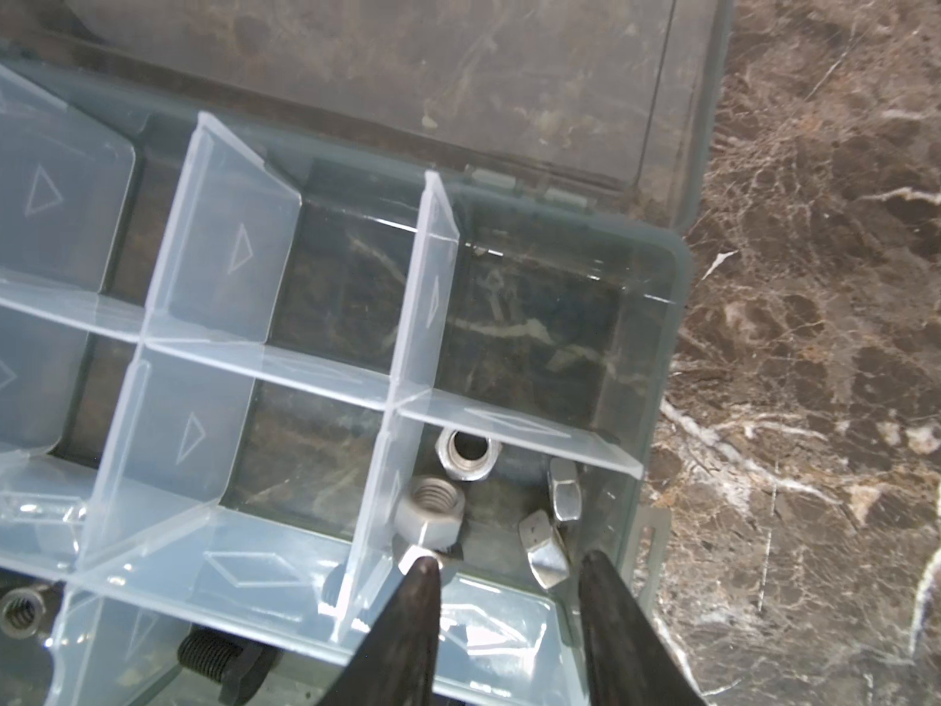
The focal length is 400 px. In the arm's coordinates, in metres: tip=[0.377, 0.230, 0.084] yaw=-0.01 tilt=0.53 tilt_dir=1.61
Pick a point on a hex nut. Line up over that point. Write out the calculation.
Hex nut: at (430, 503)
Where the gripper would land: (512, 490)
Offset right in the picture ≈ -0.030 m
Offset up in the picture ≈ 0.000 m
Picture right, in the arm's axes = (cos(yaw), sin(yaw)) = (cos(-0.01), sin(-0.01)) = (1.000, -0.010)
Picture up, in the arm's axes = (-sin(yaw), cos(yaw)) = (0.010, 1.000)
Move = offset right * picture right + offset up * picture up = -0.030 * (1.000, -0.010) + 0.000 * (0.010, 1.000) = (-0.030, 0.000) m
Target = tip + move = (0.377, 0.230) + (-0.030, 0.000) = (0.347, 0.230) m
Distance to move = sqrt((-0.030)^2 + 0.000^2) = 0.030 m
Already lined up (within 0.02 m)? 0.030 >= 0.02, so no
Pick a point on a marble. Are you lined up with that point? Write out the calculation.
Marble: at (861, 469)
Where the gripper would land: (512, 490)
Offset right in the picture ≈ 0.147 m
Offset up in the picture ≈ 0.006 m
Picture right, in the arm's axes = (cos(yaw), sin(yaw)) = (cos(-0.01), sin(-0.01)) = (1.000, -0.010)
Picture up, in the arm's axes = (-sin(yaw), cos(yaw)) = (0.010, 1.000)
Move = offset right * picture right + offset up * picture up = 0.147 * (1.000, -0.010) + 0.006 * (0.010, 1.000) = (0.147, 0.005) m
Target = tip + move = (0.377, 0.230) + (0.147, 0.005) = (0.524, 0.235) m
Distance to move = sqrt(0.147^2 + 0.005^2) = 0.147 m
Lined up (within 0.02 m)? 0.147 >= 0.02, so no
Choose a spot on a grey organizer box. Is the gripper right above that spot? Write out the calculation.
Grey organizer box: at (164, 560)
Where the gripper would land: (512, 490)
Offset right in the picture ≈ -0.106 m
Offset up in the picture ≈ -0.008 m
Picture right, in the arm's axes = (cos(yaw), sin(yaw)) = (cos(-0.01), sin(-0.01)) = (1.000, -0.010)
Picture up, in the arm's axes = (-sin(yaw), cos(yaw)) = (0.010, 1.000)
Move = offset right * picture right + offset up * picture up = -0.106 * (1.000, -0.010) + (-0.008) * (0.010, 1.000) = (-0.106, -0.007) m
Target = tip + move = (0.377, 0.230) + (-0.106, -0.007) = (0.271, 0.223) m
Distance to move = sqrt((-0.106)^2 + (-0.007)^2) = 0.106 m
Lined up (within 0.02 m)? 0.106 >= 0.02, so no
